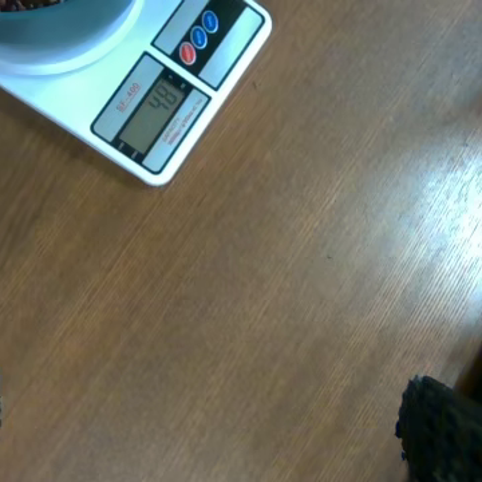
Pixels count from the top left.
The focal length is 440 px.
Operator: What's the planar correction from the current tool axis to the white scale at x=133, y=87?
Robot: Left 2.0 inches and up 1.4 inches.
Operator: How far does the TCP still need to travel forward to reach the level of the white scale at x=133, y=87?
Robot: 9.5 inches.
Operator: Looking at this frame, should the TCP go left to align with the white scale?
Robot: Yep.
